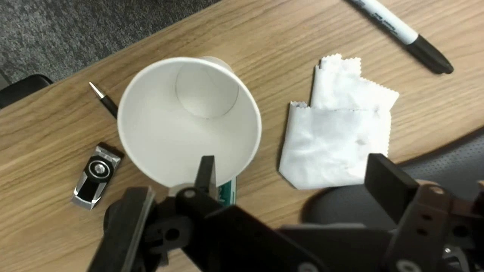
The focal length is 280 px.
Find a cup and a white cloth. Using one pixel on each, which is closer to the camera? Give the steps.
Cup: pixel (185, 124), depth ≈ 24.8 cm
White cloth: pixel (336, 143), depth ≈ 27.6 cm
Comparison: 24.8 < 27.6
Closer: cup
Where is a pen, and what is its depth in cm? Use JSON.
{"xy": [105, 101], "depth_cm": 27.0}
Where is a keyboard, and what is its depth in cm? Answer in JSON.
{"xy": [450, 163], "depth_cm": 27.2}
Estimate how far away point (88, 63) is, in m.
0.986
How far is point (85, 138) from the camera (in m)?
0.292
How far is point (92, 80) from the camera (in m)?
0.267
